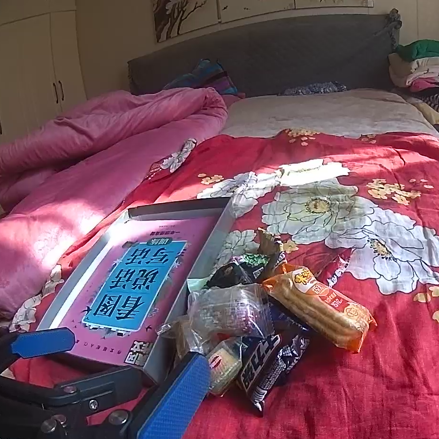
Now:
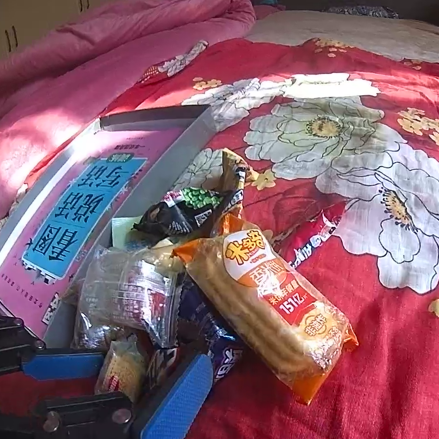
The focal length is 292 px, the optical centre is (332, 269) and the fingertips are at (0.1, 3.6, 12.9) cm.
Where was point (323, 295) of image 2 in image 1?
[351, 299]
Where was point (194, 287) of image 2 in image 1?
[276, 304]
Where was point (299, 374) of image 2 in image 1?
[349, 339]
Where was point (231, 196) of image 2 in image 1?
[276, 256]
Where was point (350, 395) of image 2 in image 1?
[380, 348]
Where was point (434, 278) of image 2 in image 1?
[413, 283]
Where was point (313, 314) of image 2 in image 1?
[349, 307]
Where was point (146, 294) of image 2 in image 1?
[249, 308]
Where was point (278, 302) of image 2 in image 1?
[329, 302]
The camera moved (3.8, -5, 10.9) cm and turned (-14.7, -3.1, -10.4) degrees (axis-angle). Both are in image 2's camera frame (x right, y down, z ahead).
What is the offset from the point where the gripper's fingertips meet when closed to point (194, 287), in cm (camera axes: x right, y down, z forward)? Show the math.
Match in image 1: (276, 304)
Lens distortion: too large to triangulate
Estimated depth ≈ 13.7 cm
Right of the camera ≈ -7.0 cm
Down from the camera ≈ 0.9 cm
Offset = (right, down, depth) - fingertips = (-7.0, 0.9, 13.7) - (0.1, 3.6, 12.9) = (-7.1, -2.7, 0.8) cm
Would the fingertips close on that exact spot? no
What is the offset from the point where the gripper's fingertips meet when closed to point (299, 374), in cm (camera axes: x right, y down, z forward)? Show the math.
Match in image 1: (349, 339)
Lens distortion: small
With the camera's turn undone = (349, 339) rotated by (14.7, 3.1, 10.4) degrees = (358, 267)
Shift in y = 267 - 374 = -107 px
Pixels from centre = 267 - 269 = -2 px
Depth = (focal length · move down - pixels from centre · move ahead) / shift = (292 · (-5) - (-2) · 10.9) / (-107) = (-1460 - (-21.8)) / (-107) = -1438.2 / (-107) = 13.4 cm
Right of the camera ≈ -1.6 cm
Down from the camera ≈ 5.1 cm
Offset = (right, down, depth) - fingertips = (-1.6, 5.1, 13.4) - (0.1, 3.6, 12.9) = (-1.7, 1.5, 0.5) cm
Would the fingertips close on that exact spot? maybe
